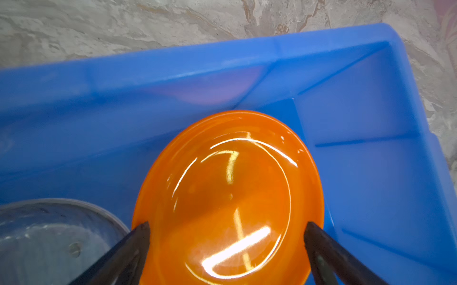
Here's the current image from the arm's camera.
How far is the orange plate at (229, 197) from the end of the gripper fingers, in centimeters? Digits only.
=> 2.8
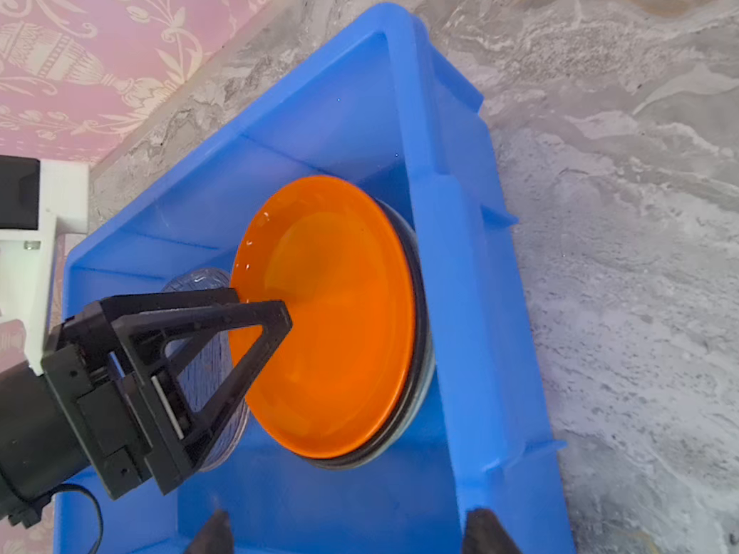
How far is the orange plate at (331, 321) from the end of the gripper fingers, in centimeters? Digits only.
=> 18.5
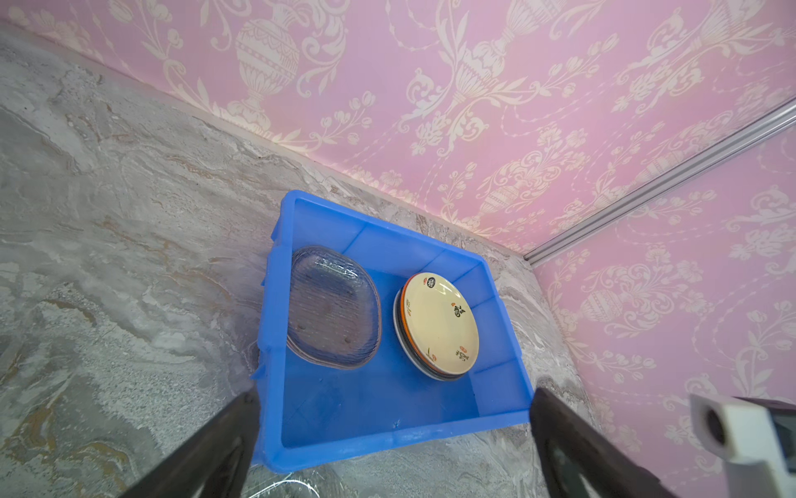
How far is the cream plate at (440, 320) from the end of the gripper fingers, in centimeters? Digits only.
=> 37.1
